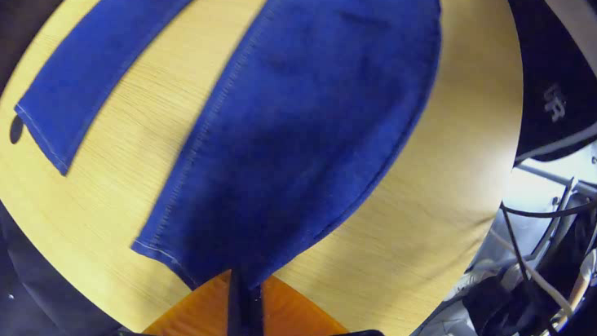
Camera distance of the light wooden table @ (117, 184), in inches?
7.7 inches
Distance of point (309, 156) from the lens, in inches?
7.6 inches
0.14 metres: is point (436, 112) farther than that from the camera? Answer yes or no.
Yes
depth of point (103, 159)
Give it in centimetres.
19.8 centimetres
